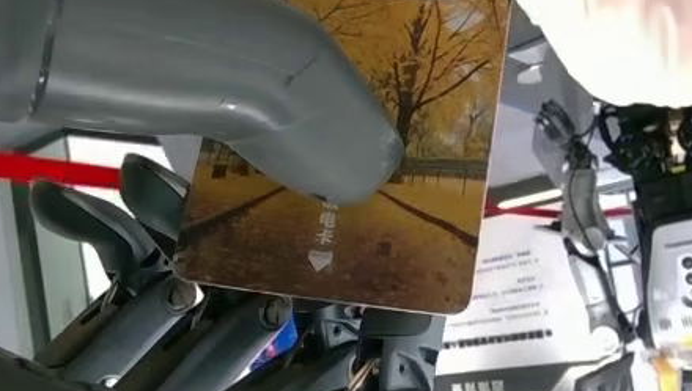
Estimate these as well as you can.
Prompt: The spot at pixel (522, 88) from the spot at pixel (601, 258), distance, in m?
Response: 2.14

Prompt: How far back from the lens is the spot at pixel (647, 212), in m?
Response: 1.78

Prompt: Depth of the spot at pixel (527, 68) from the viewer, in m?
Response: 3.58

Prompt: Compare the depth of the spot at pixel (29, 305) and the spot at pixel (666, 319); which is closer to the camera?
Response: spot at pixel (666, 319)

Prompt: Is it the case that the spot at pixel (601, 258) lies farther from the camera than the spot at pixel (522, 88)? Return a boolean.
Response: false

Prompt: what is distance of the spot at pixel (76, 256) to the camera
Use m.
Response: 3.52

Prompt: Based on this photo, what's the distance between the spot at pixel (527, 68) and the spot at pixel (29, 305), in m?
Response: 2.95

